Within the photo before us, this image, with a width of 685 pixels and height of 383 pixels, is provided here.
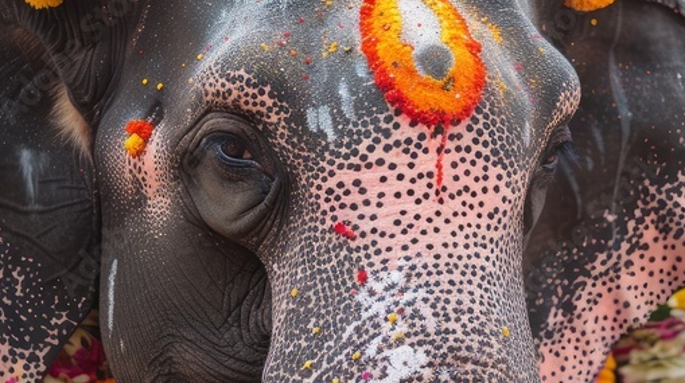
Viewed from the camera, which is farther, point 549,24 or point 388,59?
point 549,24

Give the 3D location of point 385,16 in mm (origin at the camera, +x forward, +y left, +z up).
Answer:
(2635, -69, 278)

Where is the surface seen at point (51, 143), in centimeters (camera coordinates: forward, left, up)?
(316, 55, 9)

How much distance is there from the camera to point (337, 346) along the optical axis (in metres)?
2.42

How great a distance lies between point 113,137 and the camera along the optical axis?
9.71 ft

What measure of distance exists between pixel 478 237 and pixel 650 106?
94 centimetres

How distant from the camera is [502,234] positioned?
2.59m

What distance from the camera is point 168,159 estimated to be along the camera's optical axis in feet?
9.16

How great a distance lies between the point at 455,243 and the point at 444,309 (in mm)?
138

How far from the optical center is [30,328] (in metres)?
3.11

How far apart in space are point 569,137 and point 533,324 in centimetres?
42

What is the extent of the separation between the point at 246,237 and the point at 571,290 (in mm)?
866

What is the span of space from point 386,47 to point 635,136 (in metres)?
0.93

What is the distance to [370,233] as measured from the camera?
2.51 m

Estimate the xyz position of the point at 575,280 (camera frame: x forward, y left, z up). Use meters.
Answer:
(3.32, -0.47, -0.18)

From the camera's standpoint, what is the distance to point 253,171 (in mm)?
2686

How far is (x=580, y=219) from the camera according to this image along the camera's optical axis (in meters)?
3.34

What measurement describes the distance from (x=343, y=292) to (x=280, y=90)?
0.36m

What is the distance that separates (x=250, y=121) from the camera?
2.67m

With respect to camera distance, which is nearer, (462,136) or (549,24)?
(462,136)

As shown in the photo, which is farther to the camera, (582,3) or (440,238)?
(582,3)
